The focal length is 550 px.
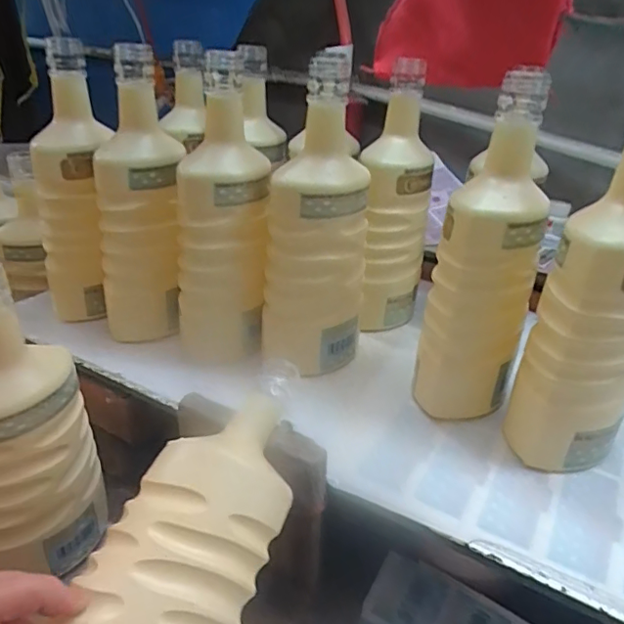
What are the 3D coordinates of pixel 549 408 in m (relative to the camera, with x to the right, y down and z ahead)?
(0.162, 0.066, 0.374)

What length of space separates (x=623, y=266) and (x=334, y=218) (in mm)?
202

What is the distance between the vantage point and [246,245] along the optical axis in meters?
0.45

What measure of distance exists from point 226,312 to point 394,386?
162mm

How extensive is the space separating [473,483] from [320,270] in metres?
0.19

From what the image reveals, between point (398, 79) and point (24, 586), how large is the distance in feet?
1.49

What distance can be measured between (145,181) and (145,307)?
4.66 inches

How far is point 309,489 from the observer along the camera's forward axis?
36.6 cm

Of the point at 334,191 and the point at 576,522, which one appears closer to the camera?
the point at 576,522

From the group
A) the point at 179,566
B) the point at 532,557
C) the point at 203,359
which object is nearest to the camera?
the point at 179,566

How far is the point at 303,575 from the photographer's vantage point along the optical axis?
16.35 inches

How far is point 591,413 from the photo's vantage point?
0.37 m

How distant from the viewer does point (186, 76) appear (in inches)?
20.91

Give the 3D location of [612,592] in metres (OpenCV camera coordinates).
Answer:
(0.171, 0.159, 0.311)

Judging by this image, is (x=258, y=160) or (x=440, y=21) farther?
(x=440, y=21)

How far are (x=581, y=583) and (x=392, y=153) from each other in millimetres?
351

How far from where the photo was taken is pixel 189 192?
433 millimetres

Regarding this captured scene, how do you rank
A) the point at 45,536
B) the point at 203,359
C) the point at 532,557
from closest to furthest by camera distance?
the point at 532,557 → the point at 45,536 → the point at 203,359

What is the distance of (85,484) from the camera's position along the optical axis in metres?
0.43

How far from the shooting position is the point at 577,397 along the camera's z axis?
1.183ft

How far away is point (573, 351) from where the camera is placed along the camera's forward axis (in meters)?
0.35

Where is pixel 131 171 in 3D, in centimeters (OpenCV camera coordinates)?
(-14.3, -11.1, 43.4)

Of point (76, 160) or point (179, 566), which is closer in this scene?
point (179, 566)
